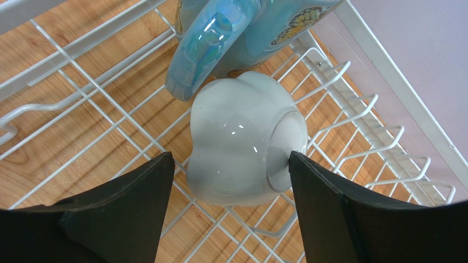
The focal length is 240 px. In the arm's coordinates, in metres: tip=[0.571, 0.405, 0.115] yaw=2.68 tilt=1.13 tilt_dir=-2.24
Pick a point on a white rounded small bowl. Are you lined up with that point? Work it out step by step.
White rounded small bowl: pixel (242, 145)
Where the gripper would land if it went straight down: (230, 157)
Error right in the picture ≈ -0.002 m
Error up in the picture ≈ 0.004 m
Picture right, in the arm's axes = (cos(yaw), sin(yaw)) = (cos(2.68), sin(2.68)) = (-0.895, 0.445)
Picture up, in the arm's axes = (-sin(yaw), cos(yaw)) = (-0.445, -0.895)
Move = error right × picture right + error up × picture up = -0.002 × (-0.895, 0.445) + 0.004 × (-0.445, -0.895) = (0.000, -0.004) m
Goal = tip + move = (0.571, 0.405) + (0.000, -0.004) = (0.571, 0.401) m
Length of the move = √(0.000² + (-0.004)²) = 0.004 m
Lined up (within 0.02 m)? 0.004 < 0.02, so yes
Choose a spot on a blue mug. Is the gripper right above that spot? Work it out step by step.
Blue mug: pixel (231, 33)
Where the gripper would land if it went straight down: (230, 157)
Error right in the picture ≈ -0.023 m
Error up in the picture ≈ 0.048 m
Picture right, in the arm's axes = (cos(yaw), sin(yaw)) = (cos(2.68), sin(2.68)) = (-0.895, 0.445)
Picture up, in the arm's axes = (-sin(yaw), cos(yaw)) = (-0.445, -0.895)
Move = error right × picture right + error up × picture up = -0.023 × (-0.895, 0.445) + 0.048 × (-0.445, -0.895) = (-0.001, -0.053) m
Goal = tip + move = (0.571, 0.405) + (-0.001, -0.053) = (0.570, 0.352) m
Length of the move = √((-0.001)² + (-0.053)²) = 0.053 m
Lined up (within 0.02 m)? 0.053 ≥ 0.02, so no
